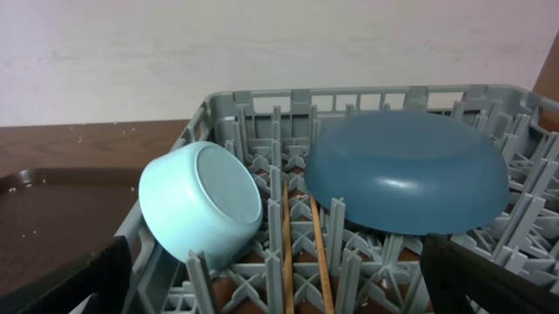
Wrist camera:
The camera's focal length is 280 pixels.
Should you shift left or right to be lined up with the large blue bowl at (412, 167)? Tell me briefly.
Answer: The large blue bowl? right.
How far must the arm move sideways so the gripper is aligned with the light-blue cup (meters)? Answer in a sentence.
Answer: I'd say 0.06m left.
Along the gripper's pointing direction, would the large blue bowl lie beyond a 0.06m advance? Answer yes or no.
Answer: Yes.
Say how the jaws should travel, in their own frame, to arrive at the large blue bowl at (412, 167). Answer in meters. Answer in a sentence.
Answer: It's 0.11m right, 0.04m down and 0.14m forward in the gripper's frame.
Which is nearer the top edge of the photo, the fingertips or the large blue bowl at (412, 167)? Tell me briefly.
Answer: The large blue bowl at (412, 167) is nearer the top of the photo than the fingertips.
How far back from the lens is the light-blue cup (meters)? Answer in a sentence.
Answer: I'd estimate 0.22m.
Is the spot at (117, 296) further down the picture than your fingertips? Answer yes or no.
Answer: Yes.
